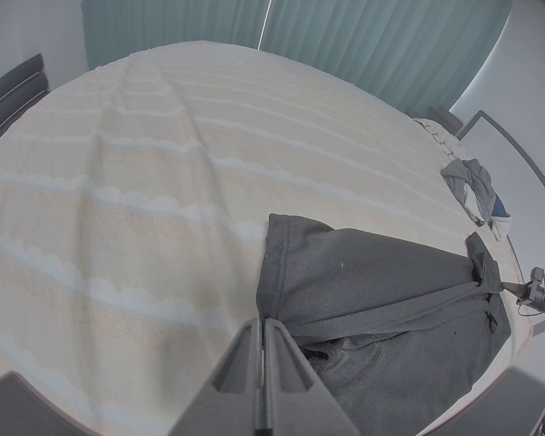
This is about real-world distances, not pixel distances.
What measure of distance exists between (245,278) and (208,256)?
0.102 feet

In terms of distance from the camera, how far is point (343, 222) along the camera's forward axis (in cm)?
18.7

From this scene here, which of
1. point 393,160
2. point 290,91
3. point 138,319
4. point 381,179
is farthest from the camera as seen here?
point 290,91

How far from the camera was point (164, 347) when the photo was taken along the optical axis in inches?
3.24

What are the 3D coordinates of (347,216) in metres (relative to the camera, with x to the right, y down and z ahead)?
(0.084, -0.003, 0.194)

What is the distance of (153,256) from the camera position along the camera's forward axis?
111mm

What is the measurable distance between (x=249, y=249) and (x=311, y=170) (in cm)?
13.5

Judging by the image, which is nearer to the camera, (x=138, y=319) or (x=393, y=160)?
(x=138, y=319)

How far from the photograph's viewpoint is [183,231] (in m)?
0.129

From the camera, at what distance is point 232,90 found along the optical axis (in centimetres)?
30.3

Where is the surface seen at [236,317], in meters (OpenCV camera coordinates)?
(-0.023, 0.065, 0.106)

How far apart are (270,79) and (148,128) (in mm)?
371

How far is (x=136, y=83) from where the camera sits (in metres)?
0.258

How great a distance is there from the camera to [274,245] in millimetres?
134

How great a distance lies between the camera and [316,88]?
481 millimetres

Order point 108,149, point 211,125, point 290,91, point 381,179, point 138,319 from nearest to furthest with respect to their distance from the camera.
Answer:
1. point 138,319
2. point 108,149
3. point 211,125
4. point 381,179
5. point 290,91

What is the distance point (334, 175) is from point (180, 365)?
0.251 metres

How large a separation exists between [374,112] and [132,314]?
0.804 metres

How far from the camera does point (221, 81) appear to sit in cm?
32.2

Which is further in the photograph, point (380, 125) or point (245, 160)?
point (380, 125)

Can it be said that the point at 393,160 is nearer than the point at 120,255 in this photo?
No

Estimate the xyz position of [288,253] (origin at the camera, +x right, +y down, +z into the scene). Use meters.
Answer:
(0.012, 0.026, 0.131)

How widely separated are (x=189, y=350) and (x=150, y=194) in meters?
0.127
